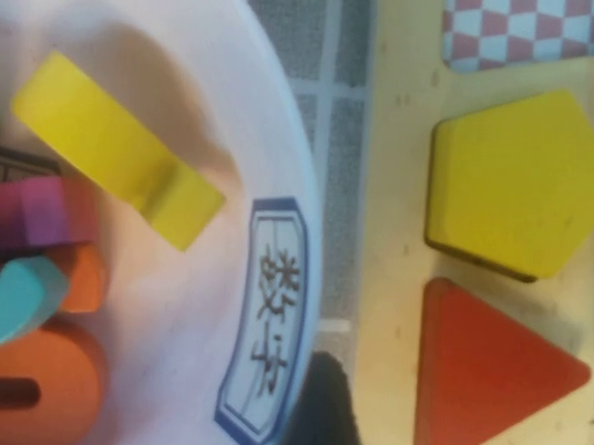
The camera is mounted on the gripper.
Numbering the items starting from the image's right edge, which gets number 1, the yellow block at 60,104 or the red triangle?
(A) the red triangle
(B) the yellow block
(A)
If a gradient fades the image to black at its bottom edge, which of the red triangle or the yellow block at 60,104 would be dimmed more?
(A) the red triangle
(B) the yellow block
(A)
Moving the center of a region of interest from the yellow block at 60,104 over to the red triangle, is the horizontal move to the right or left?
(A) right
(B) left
(A)
